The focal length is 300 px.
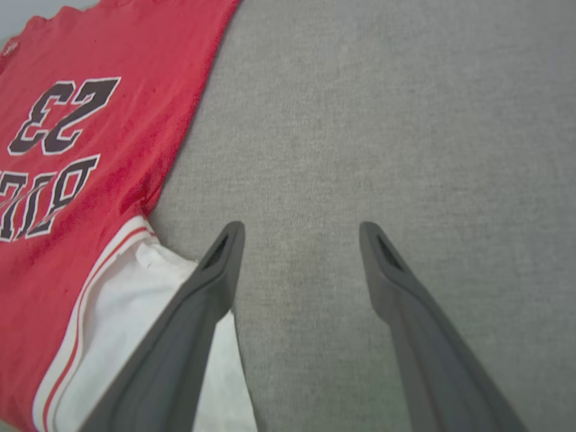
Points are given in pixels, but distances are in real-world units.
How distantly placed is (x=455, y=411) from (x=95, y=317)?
7.38 inches

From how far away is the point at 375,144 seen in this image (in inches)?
6.78

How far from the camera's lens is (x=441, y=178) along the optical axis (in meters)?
0.157

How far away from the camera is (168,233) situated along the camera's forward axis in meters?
0.184

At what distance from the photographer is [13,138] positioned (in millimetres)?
266

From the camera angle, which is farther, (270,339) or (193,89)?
(193,89)

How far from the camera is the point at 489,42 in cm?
18.1

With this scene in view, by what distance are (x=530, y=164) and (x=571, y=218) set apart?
0.111ft

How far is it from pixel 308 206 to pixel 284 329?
0.223 ft

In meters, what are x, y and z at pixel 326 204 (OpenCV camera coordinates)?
(0.022, -0.007, 0.167)

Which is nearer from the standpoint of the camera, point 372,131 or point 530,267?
point 530,267

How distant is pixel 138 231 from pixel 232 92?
118mm

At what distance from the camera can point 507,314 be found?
130 mm

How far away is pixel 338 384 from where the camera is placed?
0.141 metres

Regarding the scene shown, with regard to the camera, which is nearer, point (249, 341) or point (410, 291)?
point (410, 291)

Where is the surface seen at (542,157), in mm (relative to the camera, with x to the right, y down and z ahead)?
(136, -31, 148)

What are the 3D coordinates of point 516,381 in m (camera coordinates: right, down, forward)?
(0.100, 0.073, 0.122)

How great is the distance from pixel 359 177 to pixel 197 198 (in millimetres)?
101

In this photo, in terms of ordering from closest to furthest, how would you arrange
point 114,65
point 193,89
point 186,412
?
point 186,412 < point 193,89 < point 114,65

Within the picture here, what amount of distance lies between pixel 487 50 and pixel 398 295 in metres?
0.192

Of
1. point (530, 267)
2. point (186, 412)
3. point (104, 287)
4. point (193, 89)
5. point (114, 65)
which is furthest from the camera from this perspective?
point (114, 65)

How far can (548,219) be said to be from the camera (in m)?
0.138

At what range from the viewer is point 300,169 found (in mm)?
177
